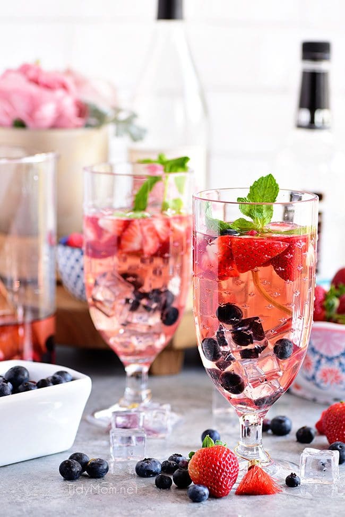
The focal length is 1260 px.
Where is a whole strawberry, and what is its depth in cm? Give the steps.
Position in the image: (214, 467)
Endpoints: (204, 439), (225, 495)
Apparent size = sqrt((225 - 204)^2 + (495 - 439)^2) = 60 px
Real size ≈ 3.9 cm
Distance = focal length * real size / apparent size = 1260 * 3.9 / 60 = 81.9 cm
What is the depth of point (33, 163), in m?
1.04
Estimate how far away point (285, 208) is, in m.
0.84
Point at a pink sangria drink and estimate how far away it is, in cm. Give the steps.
Position in the image: (252, 295)
Endpoints: (250, 457), (261, 179)
Apparent size = sqrt((261 - 250)^2 + (457 - 179)^2) = 278 px
Real size ≈ 18.6 cm
Distance = focal length * real size / apparent size = 1260 * 18.6 / 278 = 84.3 cm
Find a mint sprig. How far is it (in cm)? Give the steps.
Position in the image: (250, 209)
Endpoints: (215, 231), (278, 188)
Apparent size = sqrt((278 - 215)^2 + (231 - 188)^2) = 76 px
Real size ≈ 5.0 cm
Distance = focal length * real size / apparent size = 1260 * 5.0 / 76 = 82.9 cm
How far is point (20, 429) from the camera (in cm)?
87.6
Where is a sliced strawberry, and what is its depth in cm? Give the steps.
Position in the image: (255, 251)
Endpoints: (233, 255), (288, 245)
Apparent size = sqrt((288 - 233)^2 + (255 - 245)^2) = 56 px
Real size ≈ 3.6 cm
Distance = focal length * real size / apparent size = 1260 * 3.6 / 56 = 81.0 cm
